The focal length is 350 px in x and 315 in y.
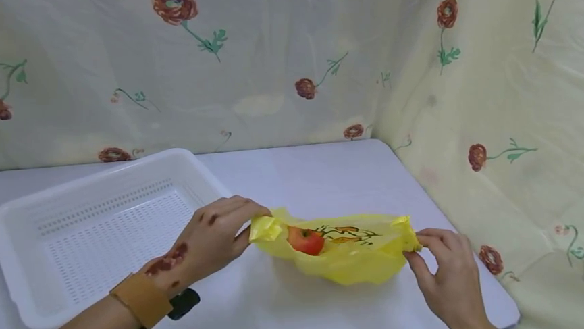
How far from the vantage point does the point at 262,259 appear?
676 mm

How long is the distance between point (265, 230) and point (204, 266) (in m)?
0.079

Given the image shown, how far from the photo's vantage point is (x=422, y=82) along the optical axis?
849 millimetres

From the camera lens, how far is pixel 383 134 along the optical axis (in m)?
1.031

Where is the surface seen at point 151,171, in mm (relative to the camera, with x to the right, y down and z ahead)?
(-300, 15, 743)

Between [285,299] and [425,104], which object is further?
[425,104]

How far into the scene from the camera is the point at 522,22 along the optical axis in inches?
22.34

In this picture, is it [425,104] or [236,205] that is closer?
[236,205]

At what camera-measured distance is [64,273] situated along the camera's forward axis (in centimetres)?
60.6

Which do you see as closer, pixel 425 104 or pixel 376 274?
pixel 376 274

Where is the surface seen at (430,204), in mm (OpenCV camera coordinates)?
(352, 113, 879)

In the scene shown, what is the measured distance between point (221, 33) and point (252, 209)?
0.417m

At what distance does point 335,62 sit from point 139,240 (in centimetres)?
58.5

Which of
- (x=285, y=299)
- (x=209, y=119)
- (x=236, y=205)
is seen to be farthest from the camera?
(x=209, y=119)

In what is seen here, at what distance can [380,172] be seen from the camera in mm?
943

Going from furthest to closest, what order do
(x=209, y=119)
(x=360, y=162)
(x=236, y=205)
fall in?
(x=360, y=162), (x=209, y=119), (x=236, y=205)

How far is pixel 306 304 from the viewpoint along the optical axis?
0.626 m

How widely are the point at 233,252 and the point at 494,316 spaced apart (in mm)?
566

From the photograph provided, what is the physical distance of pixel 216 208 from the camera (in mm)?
408

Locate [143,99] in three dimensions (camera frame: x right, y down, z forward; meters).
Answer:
(-0.307, -0.150, 0.713)

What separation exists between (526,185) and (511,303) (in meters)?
0.263

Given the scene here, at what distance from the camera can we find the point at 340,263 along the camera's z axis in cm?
53.4

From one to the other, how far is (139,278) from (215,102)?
497 mm
